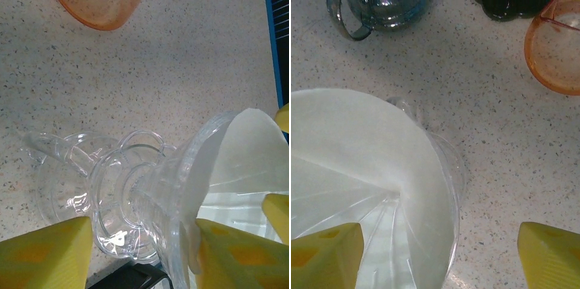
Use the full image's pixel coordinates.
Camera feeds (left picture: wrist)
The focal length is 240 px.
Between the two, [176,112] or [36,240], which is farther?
[176,112]

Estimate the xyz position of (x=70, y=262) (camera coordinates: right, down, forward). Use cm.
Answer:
(-2.2, 3.4, 6.7)

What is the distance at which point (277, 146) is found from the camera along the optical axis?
13.9 cm

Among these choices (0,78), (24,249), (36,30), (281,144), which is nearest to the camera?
(24,249)

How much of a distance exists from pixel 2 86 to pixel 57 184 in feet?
0.337

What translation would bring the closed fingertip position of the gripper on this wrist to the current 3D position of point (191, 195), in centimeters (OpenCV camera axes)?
(1.8, -1.6, -0.9)

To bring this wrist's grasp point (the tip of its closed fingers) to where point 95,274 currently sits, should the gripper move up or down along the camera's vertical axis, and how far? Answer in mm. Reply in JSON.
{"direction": "down", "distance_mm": 108}

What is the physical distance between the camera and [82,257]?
3.16 inches

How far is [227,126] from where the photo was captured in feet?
0.335

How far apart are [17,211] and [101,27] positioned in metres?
0.210

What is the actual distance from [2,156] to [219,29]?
427 mm

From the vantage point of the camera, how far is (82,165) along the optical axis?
0.249 metres

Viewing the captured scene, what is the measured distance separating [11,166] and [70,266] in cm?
16.8

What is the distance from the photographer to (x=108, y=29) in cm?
26.8

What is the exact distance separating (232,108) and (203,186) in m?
0.412

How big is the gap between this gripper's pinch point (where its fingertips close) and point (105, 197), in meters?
0.175

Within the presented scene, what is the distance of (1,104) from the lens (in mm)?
200

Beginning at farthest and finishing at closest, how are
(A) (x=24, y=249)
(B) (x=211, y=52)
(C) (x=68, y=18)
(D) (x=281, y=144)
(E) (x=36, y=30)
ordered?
1. (B) (x=211, y=52)
2. (C) (x=68, y=18)
3. (E) (x=36, y=30)
4. (D) (x=281, y=144)
5. (A) (x=24, y=249)

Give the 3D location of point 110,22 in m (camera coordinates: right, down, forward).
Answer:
(-0.041, -0.146, 0.278)

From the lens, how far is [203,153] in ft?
0.299

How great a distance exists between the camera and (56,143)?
0.759 feet

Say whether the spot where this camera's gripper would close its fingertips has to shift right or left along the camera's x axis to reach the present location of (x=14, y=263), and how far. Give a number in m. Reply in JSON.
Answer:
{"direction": "left", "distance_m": 0.032}

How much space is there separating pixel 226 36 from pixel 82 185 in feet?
1.310

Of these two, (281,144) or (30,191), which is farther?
(30,191)

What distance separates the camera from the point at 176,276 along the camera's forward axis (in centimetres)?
8.1

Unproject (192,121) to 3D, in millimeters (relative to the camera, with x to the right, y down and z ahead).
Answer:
(76, -37, 377)

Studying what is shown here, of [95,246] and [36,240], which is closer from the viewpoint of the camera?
[36,240]
